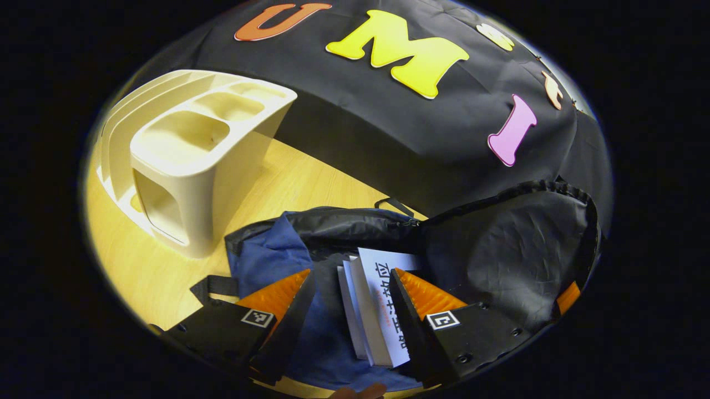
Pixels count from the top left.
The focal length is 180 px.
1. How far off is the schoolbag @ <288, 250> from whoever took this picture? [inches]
It's about 7.3 in away.
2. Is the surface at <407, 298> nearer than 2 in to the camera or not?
No.
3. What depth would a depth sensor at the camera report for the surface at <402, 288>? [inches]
Looks like 4.3 in.
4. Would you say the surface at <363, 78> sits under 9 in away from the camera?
No.
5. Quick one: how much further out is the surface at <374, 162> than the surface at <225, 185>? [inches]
Close to 13.9 in.
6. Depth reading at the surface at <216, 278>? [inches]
Around 4.7 in.
